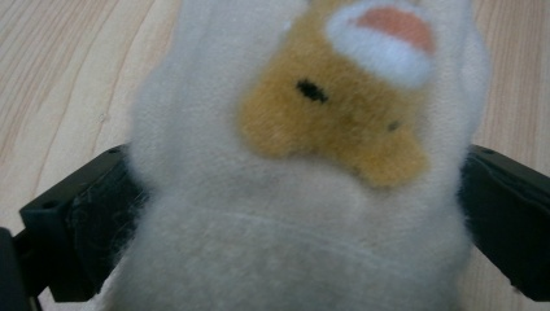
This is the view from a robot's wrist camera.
nearer to lens (the plush glove at <311, 195> / the spot at pixel <35, 77>) - The plush glove at <311, 195>
the plush glove at <311, 195> ↔ the spot at pixel <513, 121> distance - 10 centimetres
the spot at pixel <193, 279> vs the spot at pixel <9, 103> farther - The spot at pixel <9, 103>
sensor-to-spot at pixel <47, 96> distance - 11 centimetres
